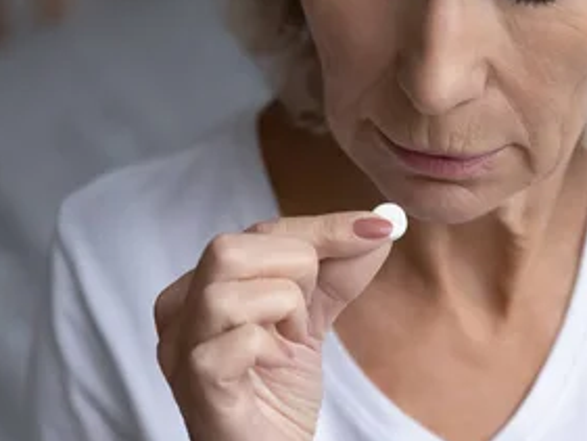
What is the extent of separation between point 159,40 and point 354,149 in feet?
4.28

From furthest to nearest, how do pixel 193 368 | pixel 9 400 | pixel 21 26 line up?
pixel 21 26, pixel 9 400, pixel 193 368

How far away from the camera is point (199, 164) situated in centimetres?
119

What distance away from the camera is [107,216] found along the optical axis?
116cm

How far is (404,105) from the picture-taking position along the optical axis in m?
0.96

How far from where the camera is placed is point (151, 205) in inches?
46.1

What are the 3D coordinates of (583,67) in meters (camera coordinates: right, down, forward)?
(0.17, -0.09, 0.99)

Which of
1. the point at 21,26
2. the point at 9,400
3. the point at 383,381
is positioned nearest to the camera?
the point at 383,381

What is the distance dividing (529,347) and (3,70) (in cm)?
119

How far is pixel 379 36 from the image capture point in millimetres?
959

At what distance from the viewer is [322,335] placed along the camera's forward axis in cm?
92

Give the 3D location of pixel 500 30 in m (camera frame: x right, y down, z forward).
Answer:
(0.11, -0.10, 0.95)

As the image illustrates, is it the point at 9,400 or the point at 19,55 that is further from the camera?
the point at 19,55

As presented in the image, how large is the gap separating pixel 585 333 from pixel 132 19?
1269 millimetres

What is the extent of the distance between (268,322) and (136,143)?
4.13 feet

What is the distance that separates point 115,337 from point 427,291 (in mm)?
215

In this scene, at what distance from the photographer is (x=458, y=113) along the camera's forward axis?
951 mm

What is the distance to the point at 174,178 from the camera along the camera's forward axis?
46.7 inches

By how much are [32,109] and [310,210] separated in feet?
3.34

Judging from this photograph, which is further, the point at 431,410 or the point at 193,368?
the point at 431,410

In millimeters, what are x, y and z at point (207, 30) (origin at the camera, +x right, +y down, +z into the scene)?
(-114, -254, 2323)

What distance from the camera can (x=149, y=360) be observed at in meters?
1.12

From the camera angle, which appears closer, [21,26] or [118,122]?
[118,122]
